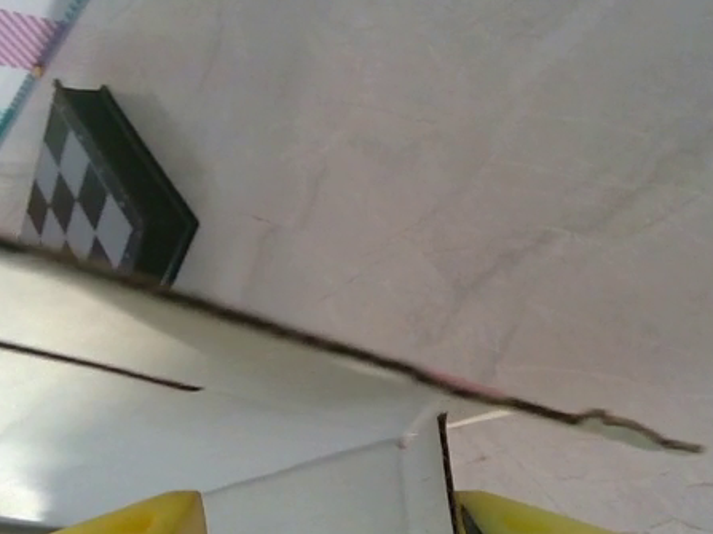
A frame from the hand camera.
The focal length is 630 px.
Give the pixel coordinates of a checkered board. (106,190)
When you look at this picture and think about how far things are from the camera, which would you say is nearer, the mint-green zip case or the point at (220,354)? I can't find the mint-green zip case in this picture.
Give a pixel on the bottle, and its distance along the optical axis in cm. I can't tell, because I don't see any bottle.
